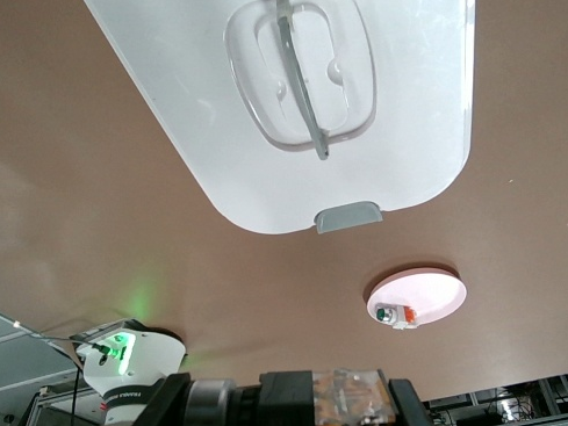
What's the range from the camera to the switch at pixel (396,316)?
84.0 cm
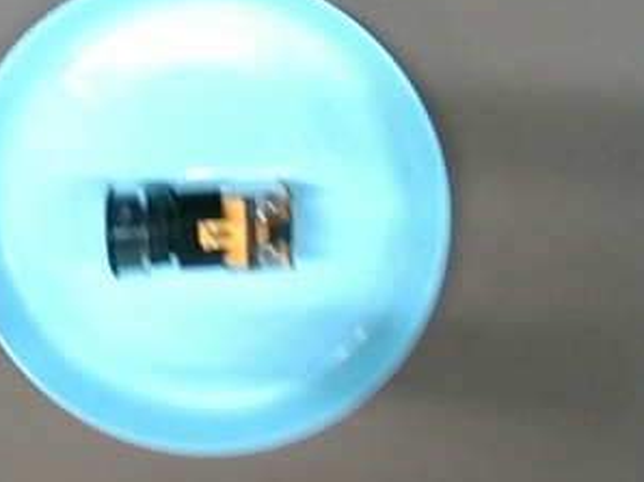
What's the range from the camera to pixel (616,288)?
34.0 cm
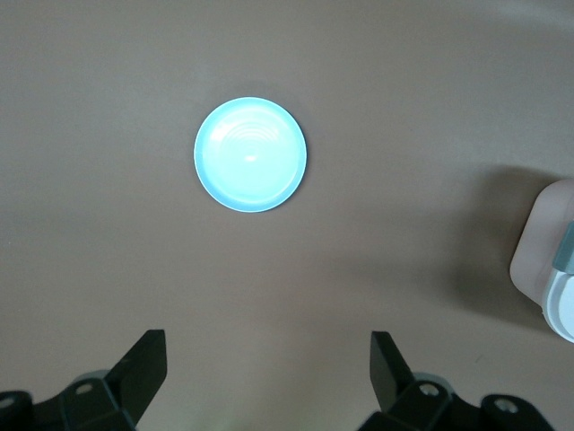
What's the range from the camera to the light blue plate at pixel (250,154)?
57.7 cm
